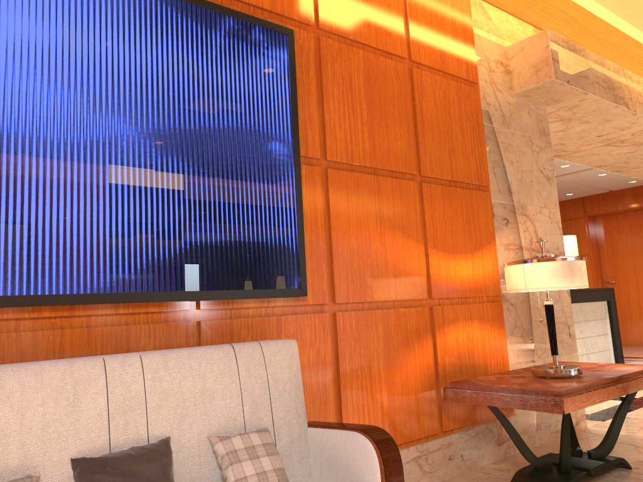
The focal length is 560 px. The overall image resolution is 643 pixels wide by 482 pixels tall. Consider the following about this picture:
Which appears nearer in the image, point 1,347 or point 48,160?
point 1,347

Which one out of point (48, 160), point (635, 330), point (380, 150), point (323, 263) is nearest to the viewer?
point (48, 160)

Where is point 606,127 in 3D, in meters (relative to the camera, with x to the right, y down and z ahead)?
(2.90, -0.94, 5.67)

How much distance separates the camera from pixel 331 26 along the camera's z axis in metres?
3.32

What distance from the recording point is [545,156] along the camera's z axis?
4.79 metres

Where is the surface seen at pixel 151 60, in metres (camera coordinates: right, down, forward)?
(-0.76, -0.71, 2.49)

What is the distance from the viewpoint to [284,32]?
3.00 meters

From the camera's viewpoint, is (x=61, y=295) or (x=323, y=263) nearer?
(x=61, y=295)

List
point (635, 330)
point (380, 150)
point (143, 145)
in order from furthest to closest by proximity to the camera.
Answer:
point (635, 330)
point (380, 150)
point (143, 145)

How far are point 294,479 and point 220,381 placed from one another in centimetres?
51

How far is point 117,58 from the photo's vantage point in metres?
2.39

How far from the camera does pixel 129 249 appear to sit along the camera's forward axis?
7.52ft

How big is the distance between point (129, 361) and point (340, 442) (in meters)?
0.88

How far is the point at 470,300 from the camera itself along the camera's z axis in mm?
3772

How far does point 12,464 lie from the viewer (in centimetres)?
170

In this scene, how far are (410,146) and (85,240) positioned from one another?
7.02ft

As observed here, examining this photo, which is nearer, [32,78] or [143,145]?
[32,78]

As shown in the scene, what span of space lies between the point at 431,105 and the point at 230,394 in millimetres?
2452

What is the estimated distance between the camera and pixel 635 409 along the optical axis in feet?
16.7

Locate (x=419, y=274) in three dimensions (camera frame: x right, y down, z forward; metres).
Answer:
(0.61, 0.35, 3.46)

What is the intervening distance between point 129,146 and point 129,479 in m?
1.30

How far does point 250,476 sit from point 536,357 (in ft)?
9.56

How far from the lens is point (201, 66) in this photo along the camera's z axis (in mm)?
2650
